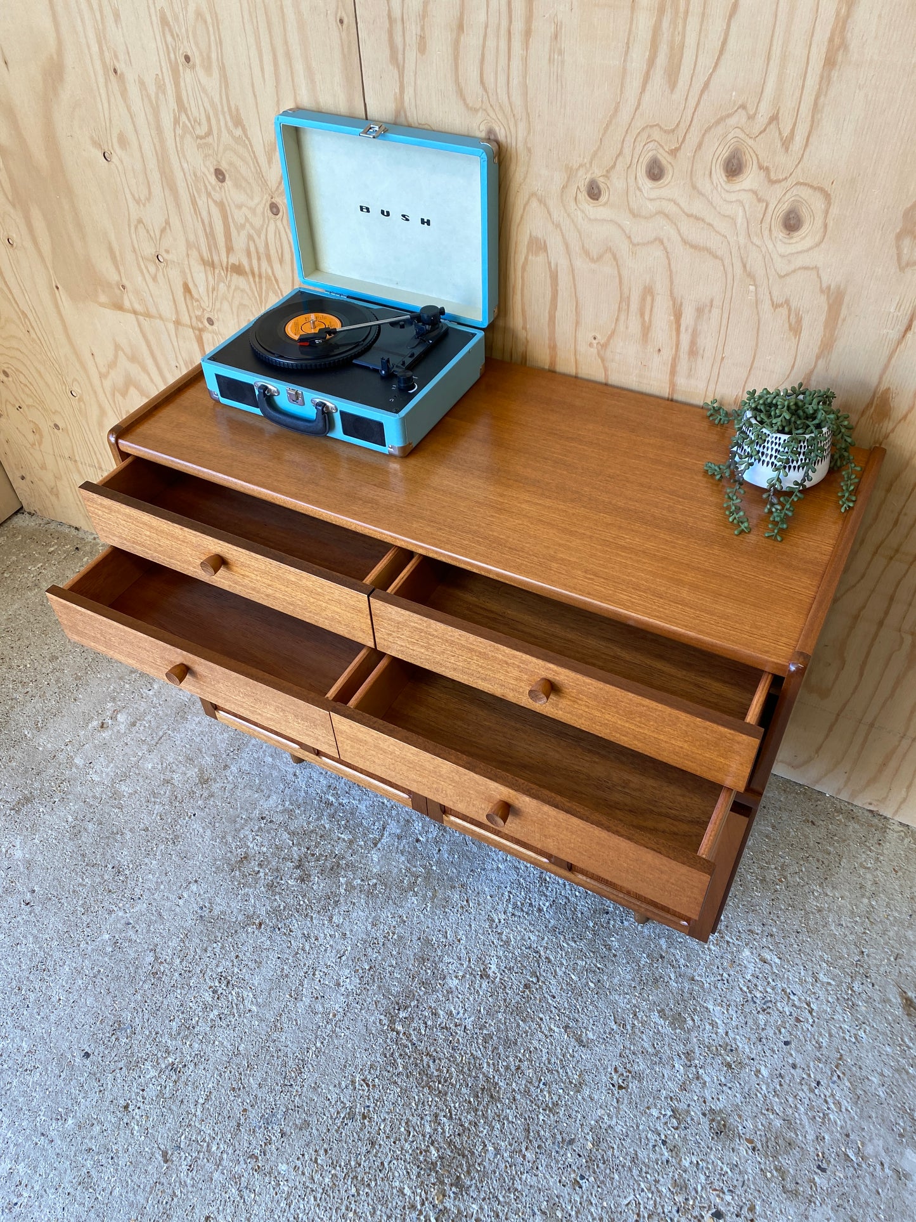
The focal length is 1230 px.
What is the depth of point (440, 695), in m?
1.79
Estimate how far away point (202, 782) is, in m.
2.25
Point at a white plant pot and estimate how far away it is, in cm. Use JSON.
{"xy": [793, 472], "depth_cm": 159.0}
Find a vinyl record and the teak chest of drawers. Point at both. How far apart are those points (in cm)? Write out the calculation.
Vinyl record: pixel (305, 321), depth ≈ 181.0 cm
Teak chest of drawers: pixel (482, 619), depth ≈ 174.1 cm
Gap across the image ≈ 50.5 cm
Depth gap = 181.0 − 174.1 = 6.9 cm
Total distance = √(gap across the image² + depth gap²) = √(50.5² + 6.9²) = 51.0 cm
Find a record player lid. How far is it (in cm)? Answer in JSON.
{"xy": [391, 213], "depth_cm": 183.0}
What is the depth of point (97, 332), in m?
2.30
